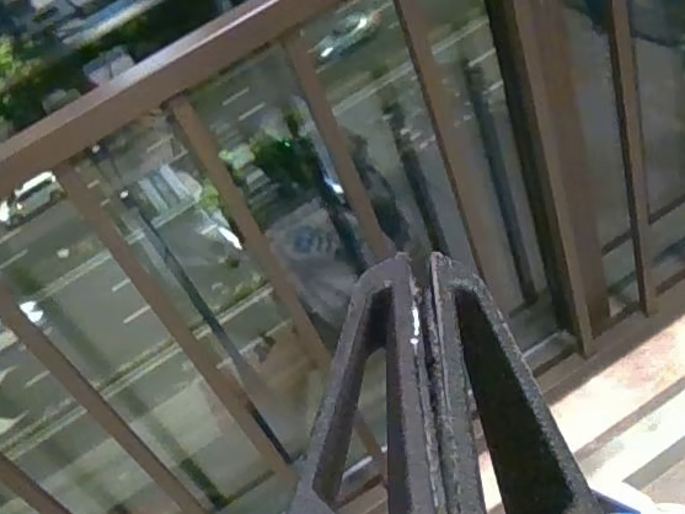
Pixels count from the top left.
which one closer to camera, the spot at pixel column 171, row 67 or the spot at pixel column 162, row 408?
spot at pixel column 171, row 67
Determine whether the spot at pixel column 539, row 311 or the spot at pixel column 325, row 102 is closer to the camera.
spot at pixel column 325, row 102
Judging from the image, how far is the spot at pixel column 171, row 67 from the spot at pixel column 513, row 90 (cm)? Digits only.
45.7
Please compare the spot at pixel column 258, row 502 and the spot at pixel column 154, row 328 and say which is nearer to the camera.
spot at pixel column 154, row 328
Is the gap between the camera and the spot at pixel column 513, row 90 smaller than 200cm? Write 1 for yes and 0 for no.
1
Find the real distance, not the image one, between the spot at pixel column 325, row 102 and the spot at pixel column 539, row 311. I need it in cm. Digits only.
57.6
